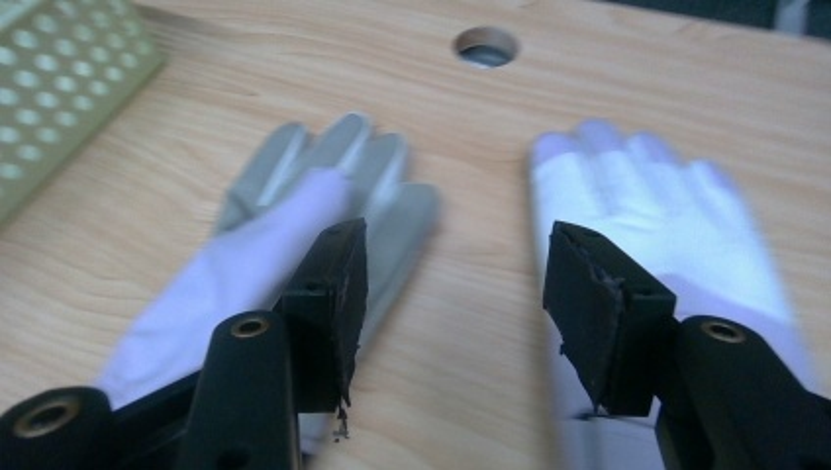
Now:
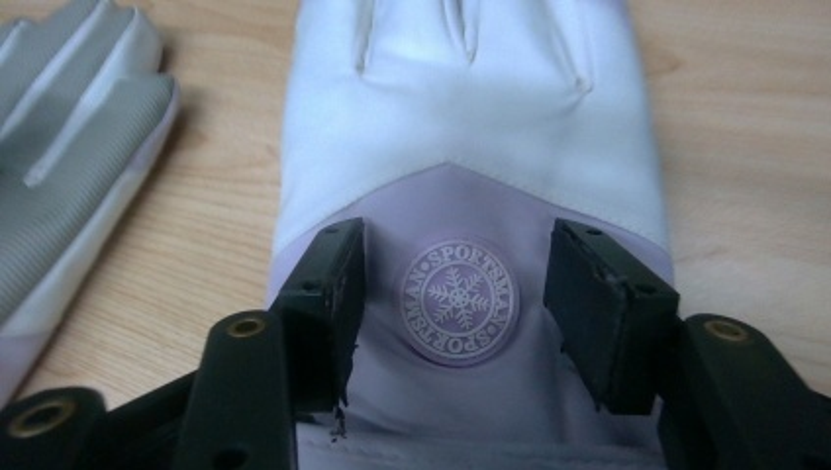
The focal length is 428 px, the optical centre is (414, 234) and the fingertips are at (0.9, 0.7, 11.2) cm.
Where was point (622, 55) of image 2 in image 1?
[744, 218]
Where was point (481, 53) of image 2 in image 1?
[676, 213]
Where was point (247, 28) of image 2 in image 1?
[464, 155]
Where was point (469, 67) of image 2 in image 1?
[670, 220]
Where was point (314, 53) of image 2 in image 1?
[563, 197]
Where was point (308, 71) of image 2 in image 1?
[558, 206]
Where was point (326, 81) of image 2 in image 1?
[580, 216]
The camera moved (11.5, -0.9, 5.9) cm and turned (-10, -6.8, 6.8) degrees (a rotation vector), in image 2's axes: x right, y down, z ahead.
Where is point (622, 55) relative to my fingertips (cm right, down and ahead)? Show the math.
Same point in image 1: (744, 218)
Lens distortion: small
With the camera's turn undone = (744, 218) rotated by (10, 6.8, -6.8) degrees = (837, 87)
Shift in x = 837 - 622 = 215 px
Pixels from centre = 837 - 414 = 423 px
Depth = (focal length × move right - pixels from centre × move ahead) / shift = (428 × 11.5 - 423 × 5.9) / 215 = (4922 - 2495.7) / 215 = 2426.3 / 215 = 11.3 cm
Right of the camera = (x - centre x) × depth / focal length = (622 - 414) × 11.3 / 428 = 5.5 cm
Down from the camera = (y - centre y) × depth / focal length = (55 - 234) × 11.3 / 428 = -4.7 cm
From the fingertips = (right, down, depth) - fingertips = (5.5, -4.7, 11.3) - (0.9, 0.7, 11.2) = (4.6, -5.4, 0.1) cm
Between the fingers? no
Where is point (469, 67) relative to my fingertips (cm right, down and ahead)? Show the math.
Same point in image 1: (670, 220)
Lens distortion: small
With the camera's turn undone = (670, 220) rotated by (10, 6.8, -6.8) degrees = (745, 102)
Shift in x = 745 - 469 = 276 px
Pixels from centre = 745 - 414 = 331 px
Depth = (focal length × move right - pixels from centre × move ahead) / shift = (428 × 11.5 - 331 × 5.9) / 276 = (4922 - 1952.9) / 276 = 2969.1 / 276 = 10.8 cm
Right of the camera = (x - centre x) × depth / focal length = (469 - 414) × 10.8 / 428 = 1.4 cm
Down from the camera = (y - centre y) × depth / focal length = (67 - 234) × 10.8 / 428 = -4.2 cm
From the fingertips = (right, down, depth) - fingertips = (1.4, -4.2, 10.8) - (0.9, 0.7, 11.2) = (0.5, -4.9, -0.4) cm
Between the fingers? no
